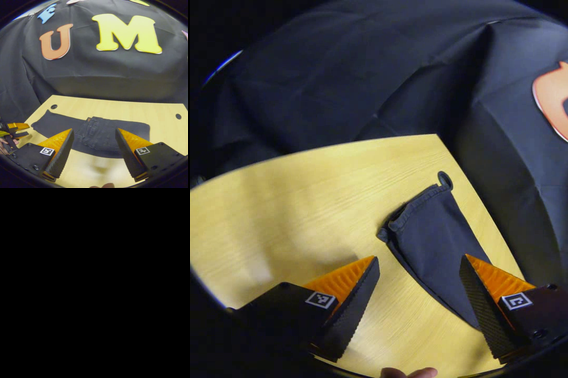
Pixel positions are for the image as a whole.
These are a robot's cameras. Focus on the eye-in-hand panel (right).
From where the picture was taken, the point at (524, 85) is about 24.1 cm away.
Of the two, the jeans at (430, 236) and the table at (299, 210), the farther is the jeans.
Looking at the point at (377, 102) and the point at (361, 263), what sits nearer the lens is the point at (361, 263).
